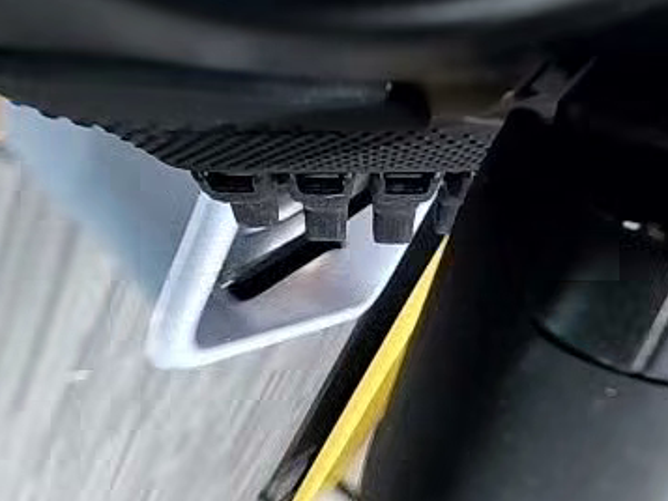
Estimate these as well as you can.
(1) If I'm looking through this camera, how far away is the surface at x=34, y=404 in mm? Roughly is fine.
Solution: 1030 millimeters
(2) What distance is the surface at x=6, y=470 from the camera at in mm? Roughly is fine.
Solution: 1063 millimeters
(3) What depth does the camera see the surface at x=457, y=101 at in mm? Roughly is fine.
Solution: 63 millimeters
(4) delta depth the surface at x=283, y=307 vs the surface at x=272, y=210 in mm? Roughly is fine.
Solution: 480 millimeters
(5) What's the distance from my viewpoint to the surface at x=165, y=122 in mm? Roughly is fine.
Solution: 73 millimeters
(6) Find the depth of the surface at x=534, y=432. [mm] Roughly is fine.
Solution: 54 millimeters
